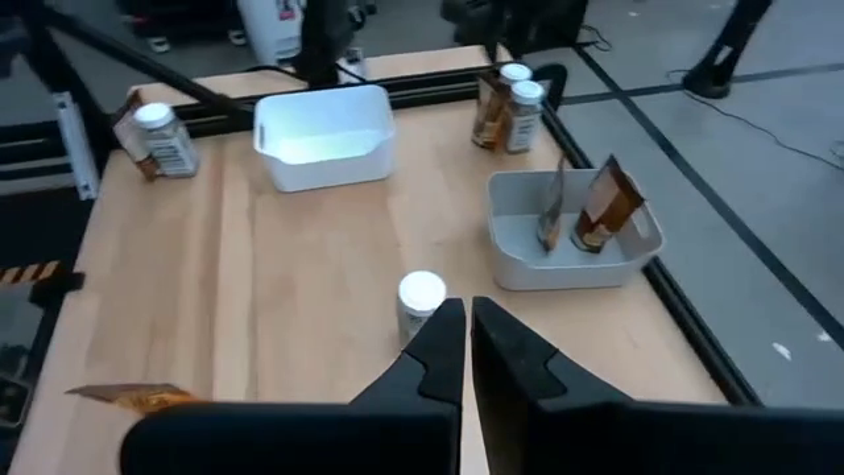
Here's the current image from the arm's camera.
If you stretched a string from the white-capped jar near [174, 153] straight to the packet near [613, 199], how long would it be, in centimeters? 60.1 cm.
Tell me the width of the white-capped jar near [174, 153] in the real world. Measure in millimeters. 57 mm.
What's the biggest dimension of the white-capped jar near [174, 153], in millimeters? 109 mm.
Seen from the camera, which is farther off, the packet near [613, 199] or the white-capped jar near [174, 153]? The white-capped jar.
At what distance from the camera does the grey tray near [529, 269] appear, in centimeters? 49.3 cm.
